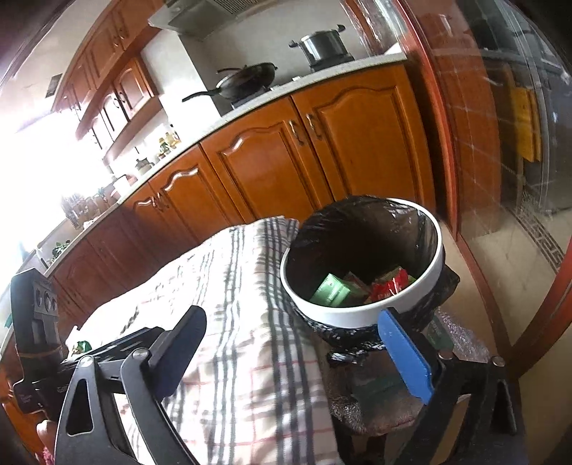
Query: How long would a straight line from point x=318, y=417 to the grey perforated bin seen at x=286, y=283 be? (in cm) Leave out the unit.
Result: grey perforated bin not visible
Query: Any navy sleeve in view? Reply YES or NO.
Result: NO
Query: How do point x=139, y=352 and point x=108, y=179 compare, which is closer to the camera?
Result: point x=139, y=352
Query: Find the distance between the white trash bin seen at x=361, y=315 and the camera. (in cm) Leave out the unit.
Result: 18.4
